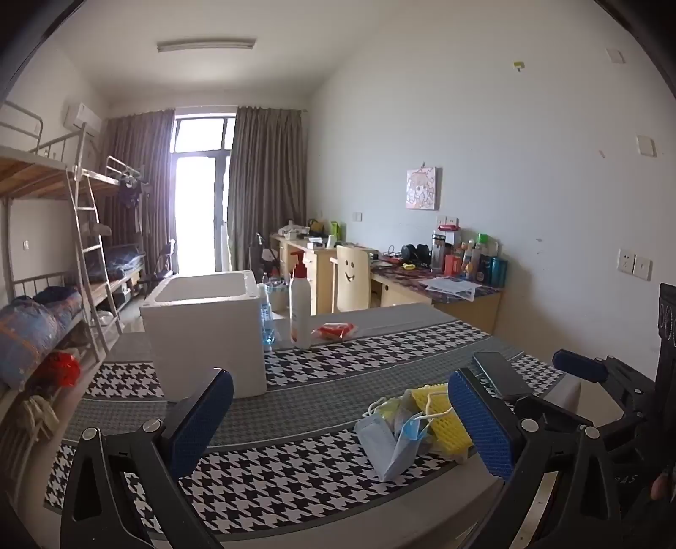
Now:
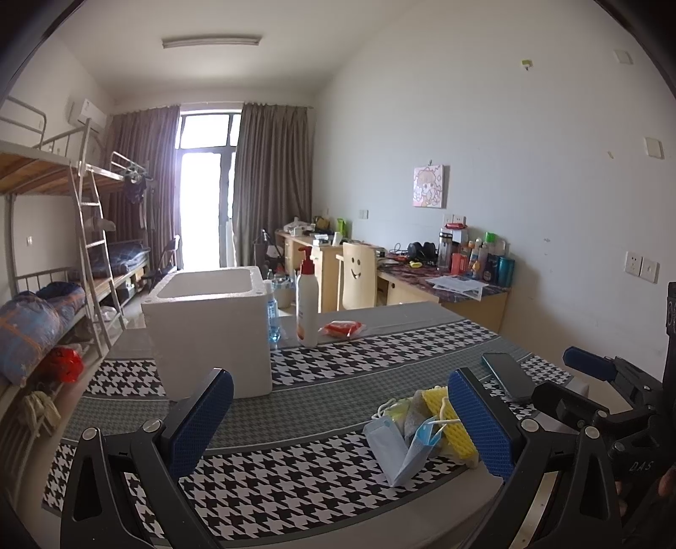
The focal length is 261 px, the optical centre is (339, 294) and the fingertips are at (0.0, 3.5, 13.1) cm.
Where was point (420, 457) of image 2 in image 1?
[408, 452]
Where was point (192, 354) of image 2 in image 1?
[191, 357]
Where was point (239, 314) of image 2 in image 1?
[234, 317]
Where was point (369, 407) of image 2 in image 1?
[361, 406]
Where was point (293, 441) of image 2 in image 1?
[287, 438]
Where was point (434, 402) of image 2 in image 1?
[422, 400]
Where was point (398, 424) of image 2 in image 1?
[388, 422]
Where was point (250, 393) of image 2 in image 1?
[245, 394]
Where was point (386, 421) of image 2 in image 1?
[376, 419]
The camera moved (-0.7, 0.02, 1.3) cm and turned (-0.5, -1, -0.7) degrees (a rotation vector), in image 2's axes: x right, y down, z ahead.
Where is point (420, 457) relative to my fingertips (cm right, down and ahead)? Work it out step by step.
Match in image 1: (408, 452)
Lens distortion: too large to triangulate
Depth ~ 18.8 cm
Right of the camera ~ 7.1 cm
Down from the camera ~ 14.3 cm
From the fingertips = (right, down, depth) - fingertips = (7.1, 14.3, 18.8) - (0.0, 3.5, 13.1) = (7.1, 10.8, 5.7) cm
Would the fingertips close on that exact spot? no
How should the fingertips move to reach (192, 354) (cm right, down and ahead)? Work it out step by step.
Match in image 1: (191, 357)
Lens distortion: too large to triangulate
Depth ~ 29.0 cm
Right of the camera ~ -18.9 cm
Down from the camera ~ 7.8 cm
From the fingertips = (right, down, depth) - fingertips = (-18.9, 7.8, 29.0) - (0.0, 3.5, 13.1) = (-18.9, 4.3, 15.9) cm
Would the fingertips close on that exact spot? no
